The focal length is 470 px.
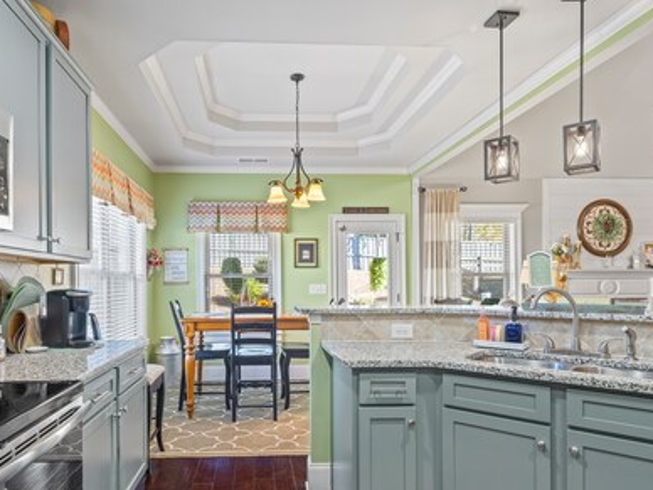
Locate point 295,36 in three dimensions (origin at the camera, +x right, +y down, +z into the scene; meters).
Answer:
(-0.20, -1.21, 2.83)

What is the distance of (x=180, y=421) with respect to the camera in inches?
156

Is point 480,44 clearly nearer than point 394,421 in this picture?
No

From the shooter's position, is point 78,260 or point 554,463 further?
point 78,260

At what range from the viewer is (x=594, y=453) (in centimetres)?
180

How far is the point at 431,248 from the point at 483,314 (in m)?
3.50

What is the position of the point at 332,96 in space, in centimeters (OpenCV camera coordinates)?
(3, -139, 461)

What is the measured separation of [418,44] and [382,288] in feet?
11.9

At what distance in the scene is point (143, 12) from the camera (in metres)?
2.45

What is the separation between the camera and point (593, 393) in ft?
5.95

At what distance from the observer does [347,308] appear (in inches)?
111

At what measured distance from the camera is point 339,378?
242 cm

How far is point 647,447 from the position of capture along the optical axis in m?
1.71

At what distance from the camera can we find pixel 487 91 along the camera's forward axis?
3.79 meters

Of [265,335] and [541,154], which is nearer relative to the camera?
[265,335]

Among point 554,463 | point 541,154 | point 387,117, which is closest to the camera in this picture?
point 554,463

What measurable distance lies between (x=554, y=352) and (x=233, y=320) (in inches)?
100

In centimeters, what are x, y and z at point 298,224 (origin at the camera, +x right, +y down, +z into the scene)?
(-38, -24, 602)

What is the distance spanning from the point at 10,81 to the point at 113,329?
2691 millimetres

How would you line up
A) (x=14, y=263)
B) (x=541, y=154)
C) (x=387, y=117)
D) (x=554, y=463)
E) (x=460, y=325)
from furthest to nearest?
(x=541, y=154)
(x=387, y=117)
(x=460, y=325)
(x=14, y=263)
(x=554, y=463)

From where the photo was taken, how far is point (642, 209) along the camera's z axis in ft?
22.3

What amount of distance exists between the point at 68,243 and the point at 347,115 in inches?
135

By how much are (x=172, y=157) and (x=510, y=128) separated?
3679 mm
